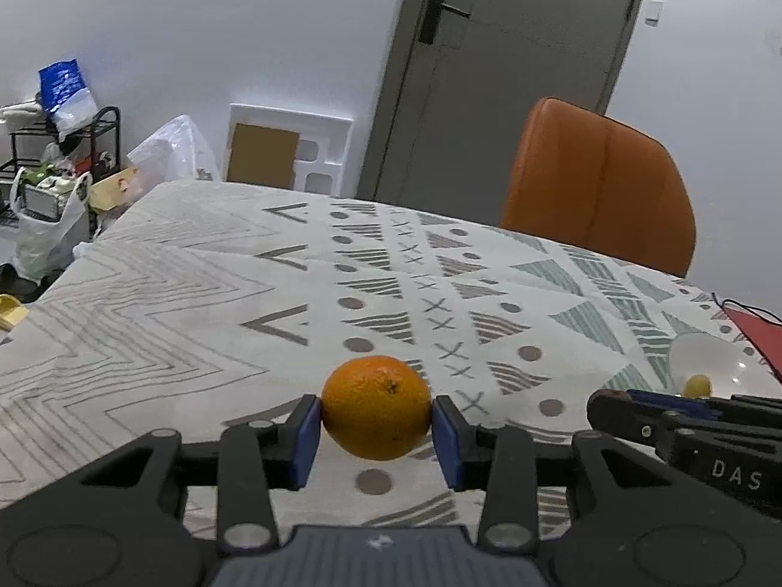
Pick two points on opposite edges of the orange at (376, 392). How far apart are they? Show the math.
True size ≈ 3.8 cm
Edge pixels: (376, 356), (376, 460)
Size in pixels = 460 − 356 = 104 px
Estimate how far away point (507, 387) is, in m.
0.28
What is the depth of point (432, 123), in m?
1.57
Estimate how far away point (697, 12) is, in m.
0.96
